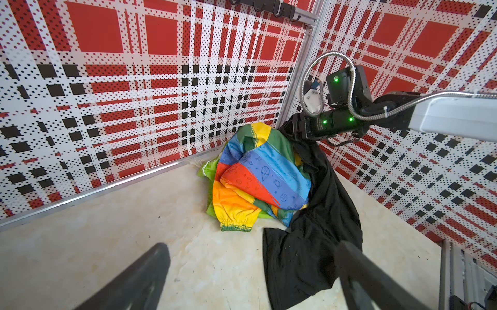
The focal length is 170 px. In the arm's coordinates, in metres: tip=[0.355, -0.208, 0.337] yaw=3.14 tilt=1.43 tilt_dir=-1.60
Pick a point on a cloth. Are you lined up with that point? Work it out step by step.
Cloth: at (259, 179)
Spot straight below the gripper: below the image
Gap right in the image ≈ 0.060 m
Gap up in the image ≈ 0.275 m
Image right, in the arm's axes = (cos(yaw), sin(yaw)) = (cos(3.14), sin(3.14)) = (-1.000, 0.002)
Image up, in the arm's axes = (-sin(yaw), cos(yaw)) = (-0.002, -1.000)
Move = gap right × image right + gap up × image up = 0.060 × (-1.000, 0.002) + 0.275 × (-0.002, -1.000) = (-0.061, -0.275) m
New position = tip + move = (0.355, -0.208) + (-0.061, -0.275) = (0.294, -0.483) m
Length of the move = √((-0.061)² + (-0.275)²) = 0.282 m
Lined up (within 0.02 m)? 0.282 ≥ 0.02, so no
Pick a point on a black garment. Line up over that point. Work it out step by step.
Black garment: at (299, 252)
Spot straight below the gripper: below the image
Gap right in the image ≈ 0.175 m
Gap up in the image ≈ 0.169 m
Image right, in the arm's axes = (cos(yaw), sin(yaw)) = (cos(3.14), sin(3.14)) = (-1.000, 0.002)
Image up, in the arm's axes = (-sin(yaw), cos(yaw)) = (-0.002, -1.000)
Move = gap right × image right + gap up × image up = 0.175 × (-1.000, 0.002) + 0.169 × (-0.002, -1.000) = (-0.175, -0.169) m
New position = tip + move = (0.355, -0.208) + (-0.175, -0.169) = (0.180, -0.377) m
Length of the move = √((-0.175)² + (-0.169)²) = 0.243 m
Lined up before moving (within 0.02 m)? 0.243 ≥ 0.02, so no
